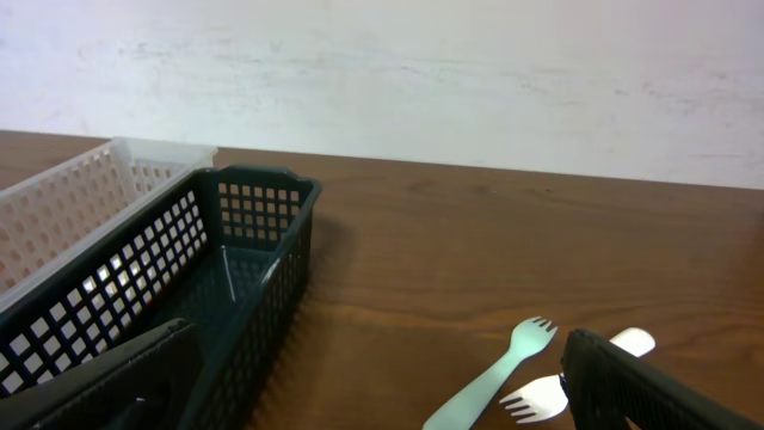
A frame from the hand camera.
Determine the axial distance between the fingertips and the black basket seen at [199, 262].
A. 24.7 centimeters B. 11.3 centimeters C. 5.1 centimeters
A
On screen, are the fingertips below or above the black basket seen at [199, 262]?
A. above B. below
B
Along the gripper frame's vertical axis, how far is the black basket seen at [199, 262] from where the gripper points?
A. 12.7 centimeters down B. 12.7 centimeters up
A
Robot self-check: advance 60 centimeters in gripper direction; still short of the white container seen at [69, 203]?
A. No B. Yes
A
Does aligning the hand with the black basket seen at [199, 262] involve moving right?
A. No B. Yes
A
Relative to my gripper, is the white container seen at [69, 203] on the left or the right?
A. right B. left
B
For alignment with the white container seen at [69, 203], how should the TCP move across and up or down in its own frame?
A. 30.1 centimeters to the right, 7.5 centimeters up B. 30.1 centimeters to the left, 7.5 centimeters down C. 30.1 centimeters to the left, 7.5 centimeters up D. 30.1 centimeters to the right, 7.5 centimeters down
B
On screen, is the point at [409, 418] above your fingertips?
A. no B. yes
A
